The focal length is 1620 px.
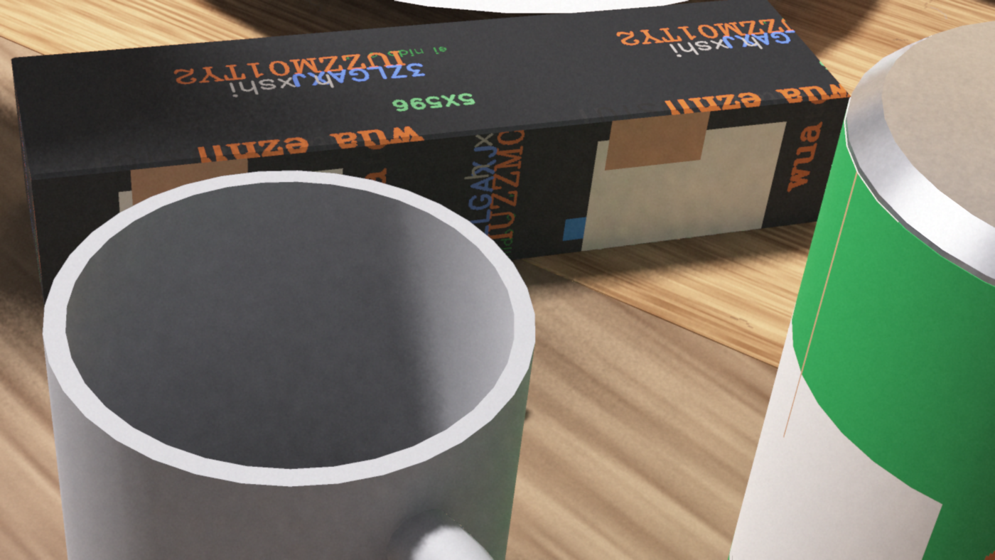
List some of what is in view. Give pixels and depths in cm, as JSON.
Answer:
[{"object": "box", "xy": [455, 124], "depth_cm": 34.3}]

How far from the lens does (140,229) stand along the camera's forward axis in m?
0.245

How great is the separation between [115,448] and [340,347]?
2.82 inches

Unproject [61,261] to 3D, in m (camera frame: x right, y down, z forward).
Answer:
(-0.089, -0.004, 0.330)

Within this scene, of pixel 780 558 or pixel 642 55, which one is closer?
pixel 780 558

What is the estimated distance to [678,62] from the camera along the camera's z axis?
1.220ft

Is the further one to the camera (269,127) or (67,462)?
(269,127)

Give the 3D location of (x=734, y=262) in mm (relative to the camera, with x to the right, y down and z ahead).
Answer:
(55, -4, 376)

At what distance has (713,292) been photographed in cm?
36.6

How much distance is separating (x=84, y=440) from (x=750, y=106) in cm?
19.4

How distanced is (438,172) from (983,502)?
0.517 ft

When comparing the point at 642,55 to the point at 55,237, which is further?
the point at 642,55

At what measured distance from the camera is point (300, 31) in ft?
1.443

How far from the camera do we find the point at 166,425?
273 millimetres

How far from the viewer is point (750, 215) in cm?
38.2

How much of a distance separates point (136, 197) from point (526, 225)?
8.7 cm

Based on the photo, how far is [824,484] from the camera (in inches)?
9.43

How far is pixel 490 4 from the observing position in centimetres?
41.6
